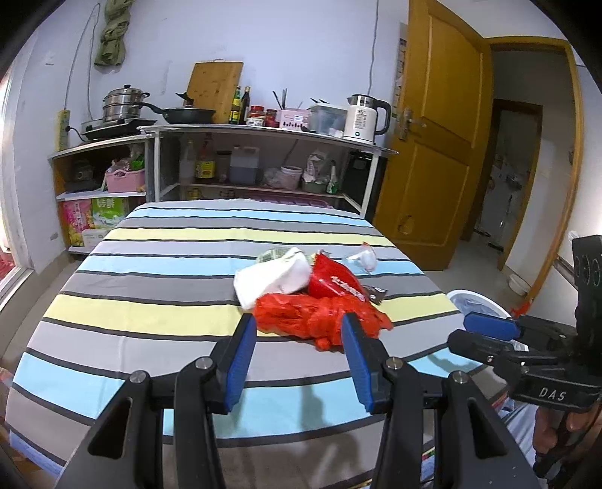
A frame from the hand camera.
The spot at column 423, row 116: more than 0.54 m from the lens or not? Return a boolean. true
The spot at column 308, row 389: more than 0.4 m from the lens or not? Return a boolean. false
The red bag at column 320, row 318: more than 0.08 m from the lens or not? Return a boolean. true
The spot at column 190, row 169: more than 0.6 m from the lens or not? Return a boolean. true
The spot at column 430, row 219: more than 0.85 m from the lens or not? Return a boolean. true
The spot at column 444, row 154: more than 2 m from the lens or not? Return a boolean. false
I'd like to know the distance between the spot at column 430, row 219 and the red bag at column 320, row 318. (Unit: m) 1.411 m
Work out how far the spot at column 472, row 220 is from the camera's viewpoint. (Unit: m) 2.327 m
